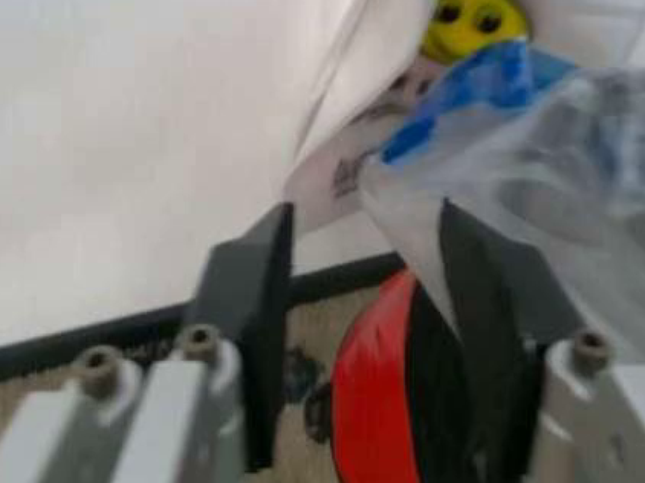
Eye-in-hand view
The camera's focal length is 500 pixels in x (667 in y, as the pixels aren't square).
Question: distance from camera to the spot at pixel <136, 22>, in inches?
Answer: About 14.2 in.

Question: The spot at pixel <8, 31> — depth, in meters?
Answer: About 0.339 m.

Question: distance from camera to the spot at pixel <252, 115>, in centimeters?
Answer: About 44.7 cm.

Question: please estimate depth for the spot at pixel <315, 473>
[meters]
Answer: About 0.590 m.

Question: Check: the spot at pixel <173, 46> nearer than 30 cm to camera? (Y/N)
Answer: N.

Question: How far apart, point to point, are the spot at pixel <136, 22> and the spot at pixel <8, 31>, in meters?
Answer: About 0.084 m.

